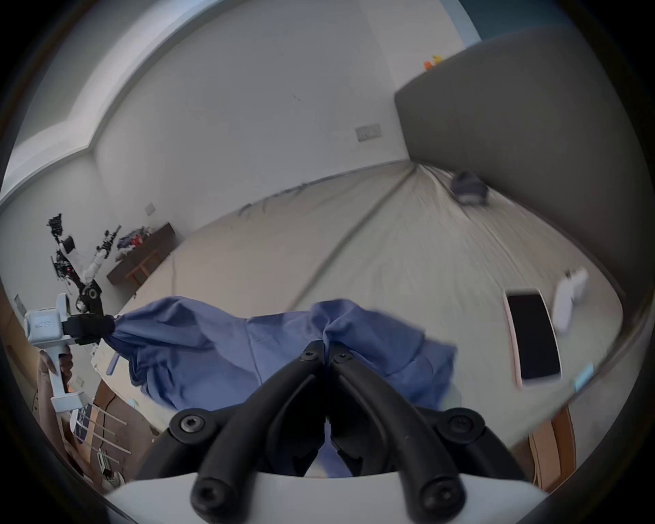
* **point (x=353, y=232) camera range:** 52.4cm.
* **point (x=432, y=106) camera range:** 60.5cm.
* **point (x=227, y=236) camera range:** 93.4cm.
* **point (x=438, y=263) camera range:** 32.9cm.
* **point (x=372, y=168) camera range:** 119.9cm.
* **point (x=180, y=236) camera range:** 164.0cm.
